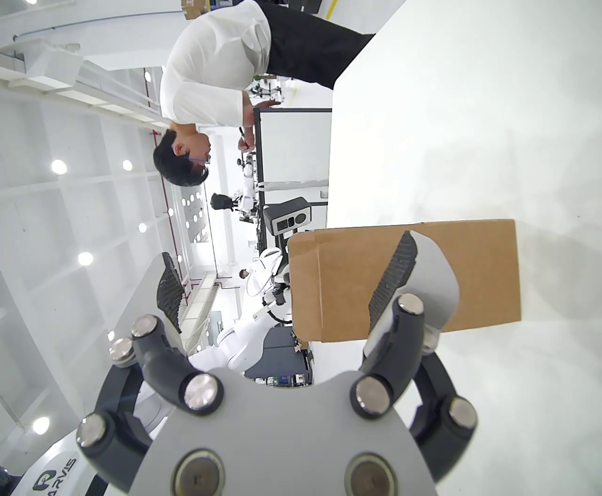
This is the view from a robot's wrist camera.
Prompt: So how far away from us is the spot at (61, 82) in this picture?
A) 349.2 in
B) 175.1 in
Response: B) 175.1 in

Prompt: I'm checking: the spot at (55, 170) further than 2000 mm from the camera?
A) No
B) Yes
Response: B) Yes

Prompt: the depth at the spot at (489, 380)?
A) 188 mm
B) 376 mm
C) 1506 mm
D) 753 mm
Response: A) 188 mm

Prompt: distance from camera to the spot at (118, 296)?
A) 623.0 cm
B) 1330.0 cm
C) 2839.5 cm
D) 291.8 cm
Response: A) 623.0 cm

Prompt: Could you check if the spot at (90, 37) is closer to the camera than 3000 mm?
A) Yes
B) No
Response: B) No

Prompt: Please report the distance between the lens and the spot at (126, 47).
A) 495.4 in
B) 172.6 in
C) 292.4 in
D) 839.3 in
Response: B) 172.6 in

